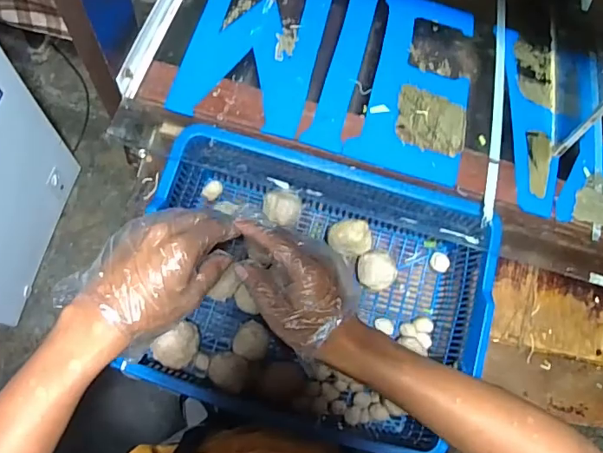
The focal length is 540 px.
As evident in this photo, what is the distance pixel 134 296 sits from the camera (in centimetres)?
40.4

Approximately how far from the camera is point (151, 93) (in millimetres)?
569

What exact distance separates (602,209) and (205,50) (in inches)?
20.30

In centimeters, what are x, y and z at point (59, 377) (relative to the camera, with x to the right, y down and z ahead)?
(-18.6, 12.3, 37.8)

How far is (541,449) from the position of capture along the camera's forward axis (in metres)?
0.400

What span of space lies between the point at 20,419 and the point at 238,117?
14.76 inches

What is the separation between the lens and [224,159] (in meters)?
0.564

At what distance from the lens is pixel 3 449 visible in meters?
0.352

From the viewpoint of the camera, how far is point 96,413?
4.239 feet

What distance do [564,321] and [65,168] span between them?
4.373ft

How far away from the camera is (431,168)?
0.571m

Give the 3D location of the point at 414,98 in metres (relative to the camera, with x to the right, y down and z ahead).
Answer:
(0.132, -0.144, 0.595)

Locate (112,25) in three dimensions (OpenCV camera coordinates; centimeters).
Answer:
(-18.5, -19.6, 47.6)

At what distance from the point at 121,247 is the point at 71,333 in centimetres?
8.4

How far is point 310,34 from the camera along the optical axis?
0.611m

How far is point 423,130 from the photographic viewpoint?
583 mm
